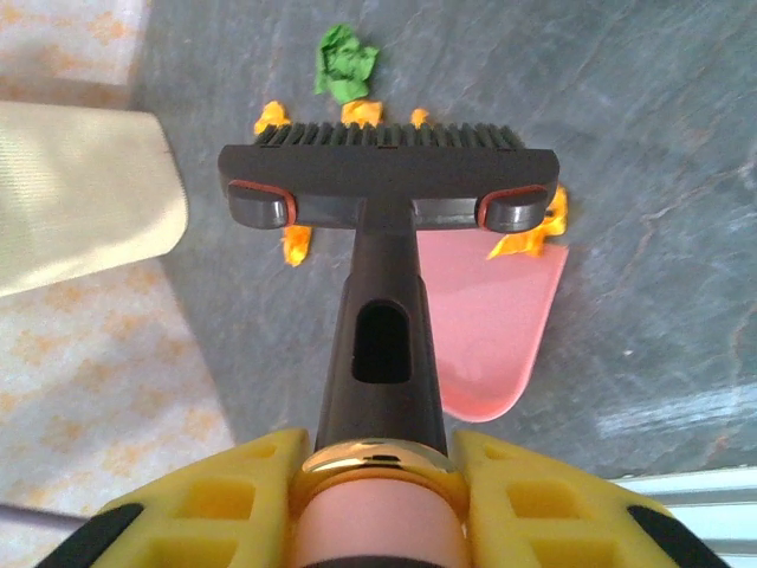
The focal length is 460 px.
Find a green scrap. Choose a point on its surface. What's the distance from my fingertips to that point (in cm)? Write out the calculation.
Where the fingertips would meet: at (385, 454), depth ≈ 9.3 cm
Green scrap: at (345, 62), depth ≈ 35.9 cm
Ahead = object depth − fingertip depth = 35.9 − 9.3 = 26.6 cm
Right of the fingertips ≈ -3.0 cm
Down from the fingertips ≈ -20.5 cm
Total distance = √(ahead² + right² + down²) = √(26.6² + (-3.0)² + (-20.5)²) = 33.7 cm
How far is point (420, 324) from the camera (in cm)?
10.9
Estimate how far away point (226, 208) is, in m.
0.603
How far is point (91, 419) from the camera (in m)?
0.720
